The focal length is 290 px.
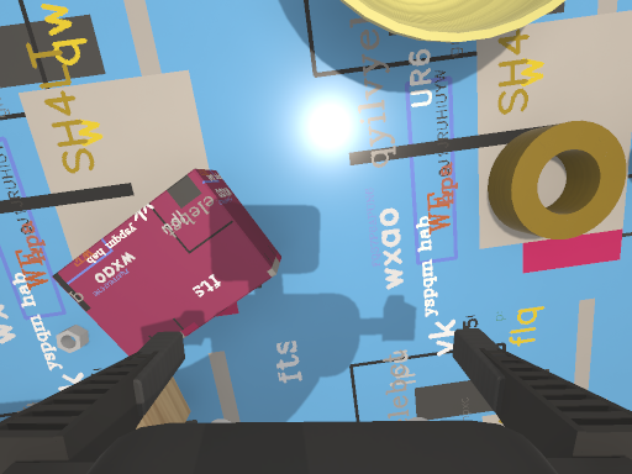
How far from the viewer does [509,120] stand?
0.154 metres

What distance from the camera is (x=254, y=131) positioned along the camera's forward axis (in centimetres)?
15.1

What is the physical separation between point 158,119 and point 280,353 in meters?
0.149

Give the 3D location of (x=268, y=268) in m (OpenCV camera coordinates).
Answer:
(-0.022, 0.015, 0.133)

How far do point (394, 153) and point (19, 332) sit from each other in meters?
0.241

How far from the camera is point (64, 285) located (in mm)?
131

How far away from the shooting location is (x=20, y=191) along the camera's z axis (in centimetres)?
15.3

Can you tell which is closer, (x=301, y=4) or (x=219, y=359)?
(x=301, y=4)

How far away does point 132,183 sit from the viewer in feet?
0.505

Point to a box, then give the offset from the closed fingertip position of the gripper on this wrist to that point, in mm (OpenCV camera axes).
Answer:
(172,263), offset (-67, -27, 28)

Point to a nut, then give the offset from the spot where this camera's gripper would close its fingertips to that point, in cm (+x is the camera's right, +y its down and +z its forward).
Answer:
(69,342), offset (-14.6, 2.4, 6.6)

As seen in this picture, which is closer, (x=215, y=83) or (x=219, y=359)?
(x=215, y=83)

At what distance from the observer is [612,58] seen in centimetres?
15.0

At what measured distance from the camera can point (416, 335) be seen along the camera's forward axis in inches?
7.04

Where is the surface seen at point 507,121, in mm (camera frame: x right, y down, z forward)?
(104, -62, 154)

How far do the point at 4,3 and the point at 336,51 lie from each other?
0.521 ft

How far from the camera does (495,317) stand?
7.02 inches

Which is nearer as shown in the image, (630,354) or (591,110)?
(591,110)

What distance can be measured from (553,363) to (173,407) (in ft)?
0.791
